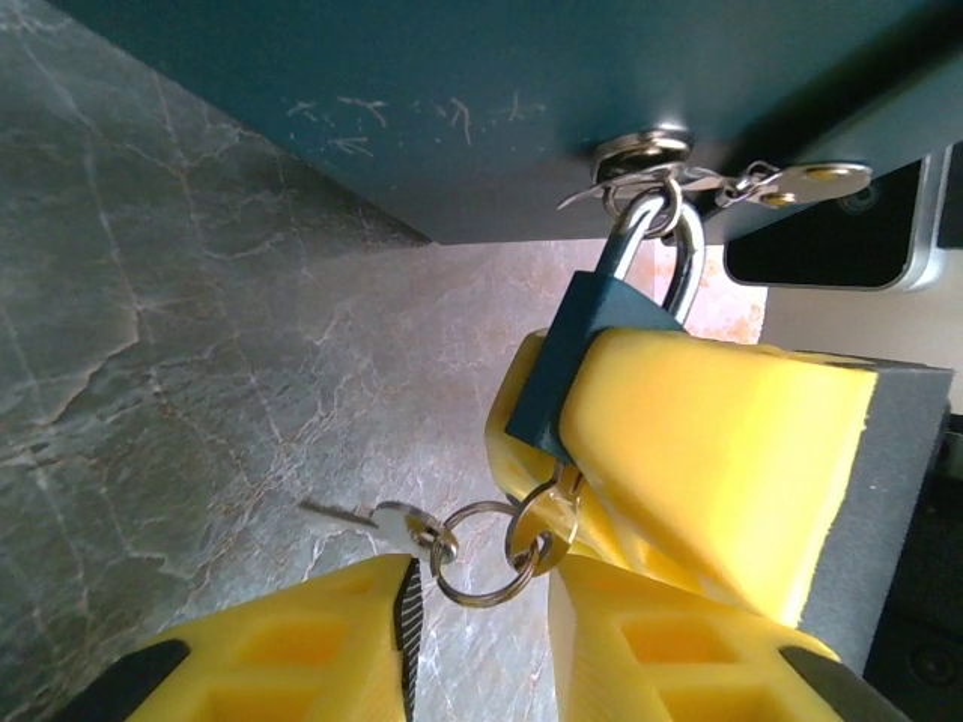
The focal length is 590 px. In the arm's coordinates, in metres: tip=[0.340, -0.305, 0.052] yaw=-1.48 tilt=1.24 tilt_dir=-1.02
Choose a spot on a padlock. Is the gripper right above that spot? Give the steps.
Padlock: at (580, 348)
Where the gripper would land: (481, 581)
Gap right in the picture ≈ -0.014 m (as if seen from straight overhead; perspective puts the point's pixel right of the landing spot)
Gap up in the picture ≈ 0.037 m
Picture right, in the arm's axes = (cos(yaw), sin(yaw)) = (cos(-1.48), sin(-1.48)) = (0.091, -0.996)
Picture up, in the arm's axes = (-sin(yaw), cos(yaw)) = (0.996, 0.091)
Move = gap right × picture right + gap up × picture up = -0.014 × (0.091, -0.996) + 0.037 × (0.996, 0.091) = (0.036, 0.017) m
Goal = tip + move = (0.340, -0.305) + (0.036, 0.017) = (0.376, -0.288) m
Distance to move = √(0.036² + 0.017²) = 0.040 m
Lined up (within 0.02 m)? 0.040 ≥ 0.02, so no
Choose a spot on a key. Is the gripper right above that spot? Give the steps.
Key: at (560, 513)
Where the gripper would land: (481, 581)
Gap right in the picture ≈ -0.007 m (as if seen from straight overhead; perspective puts the point's pixel right of the landing spot)
Gap up in the picture ≈ 0.015 m
Picture right, in the arm's axes = (cos(yaw), sin(yaw)) = (cos(-1.48), sin(-1.48)) = (0.091, -0.996)
Picture up, in the arm's axes = (-sin(yaw), cos(yaw)) = (0.996, 0.091)
Move = gap right × picture right + gap up × picture up = -0.007 × (0.091, -0.996) + 0.015 × (0.996, 0.091) = (0.014, 0.008) m
Goal = tip + move = (0.340, -0.305) + (0.014, 0.008) = (0.354, -0.297) m
Distance to move = √(0.014² + 0.008²) = 0.016 m
Lined up (within 0.02 m)? 0.016 < 0.02, so yes
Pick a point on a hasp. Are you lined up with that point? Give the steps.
Hasp: at (643, 154)
Where the gripper would land: (481, 581)
Gap right in the picture ≈ -0.010 m (as if seen from straight overhead; perspective puts the point's pixel right of the landing spot)
Gap up in the picture ≈ 0.061 m
Picture right, in the arm's axes = (cos(yaw), sin(yaw)) = (cos(-1.48), sin(-1.48)) = (0.091, -0.996)
Picture up, in the arm's axes = (-sin(yaw), cos(yaw)) = (0.996, 0.091)
Move = gap right × picture right + gap up × picture up = -0.010 × (0.091, -0.996) + 0.061 × (0.996, 0.091) = (0.060, 0.016) m
Goal = tip + move = (0.340, -0.305) + (0.060, 0.016) = (0.400, -0.289) m
Distance to move = √(0.060² + 0.016²) = 0.062 m
Lined up (within 0.02 m)? 0.062 ≥ 0.02, so no
